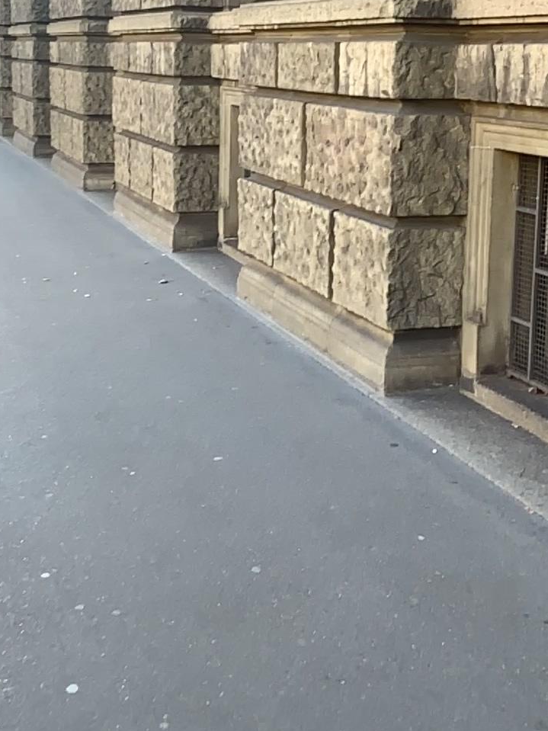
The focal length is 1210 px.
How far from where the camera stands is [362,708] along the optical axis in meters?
2.91

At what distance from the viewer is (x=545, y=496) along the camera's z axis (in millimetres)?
4284

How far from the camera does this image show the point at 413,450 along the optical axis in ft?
15.7

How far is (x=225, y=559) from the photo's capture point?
3.71m

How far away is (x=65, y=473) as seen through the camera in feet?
14.4

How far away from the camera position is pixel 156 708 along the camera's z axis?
289 cm

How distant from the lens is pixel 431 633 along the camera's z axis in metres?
3.28

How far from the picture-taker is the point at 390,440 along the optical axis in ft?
16.2

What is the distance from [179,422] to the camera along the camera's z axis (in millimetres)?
5009
